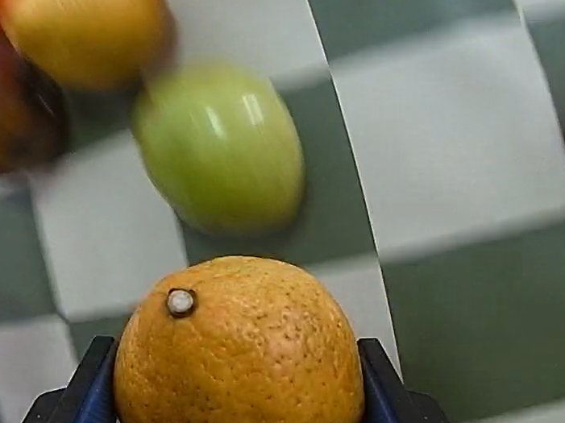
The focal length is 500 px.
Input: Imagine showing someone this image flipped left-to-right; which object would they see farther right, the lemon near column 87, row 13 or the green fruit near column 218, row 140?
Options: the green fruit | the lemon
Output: the lemon
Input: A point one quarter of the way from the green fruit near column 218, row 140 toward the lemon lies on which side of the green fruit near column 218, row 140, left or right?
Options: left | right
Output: left
